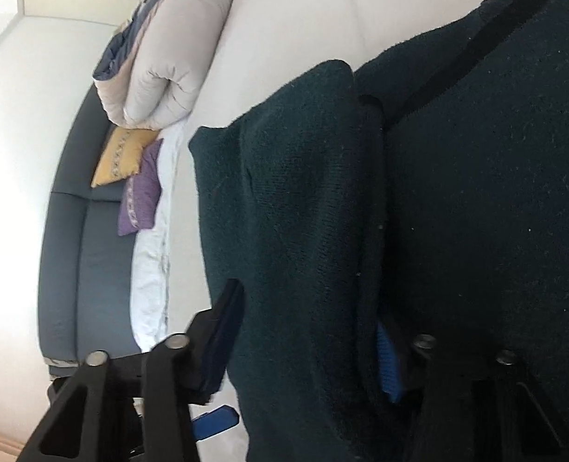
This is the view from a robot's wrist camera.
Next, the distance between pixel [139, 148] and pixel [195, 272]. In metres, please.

roughly 0.927 metres

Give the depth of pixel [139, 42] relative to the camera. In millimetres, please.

It's roughly 777 millimetres from the lens.

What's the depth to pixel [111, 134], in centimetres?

Maybe 145.7 centimetres.

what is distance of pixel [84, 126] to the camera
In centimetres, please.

Estimated at 138.0 centimetres.

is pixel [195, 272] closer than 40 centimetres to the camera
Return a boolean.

False

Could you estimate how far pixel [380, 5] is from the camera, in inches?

About 6.2 inches from the camera.

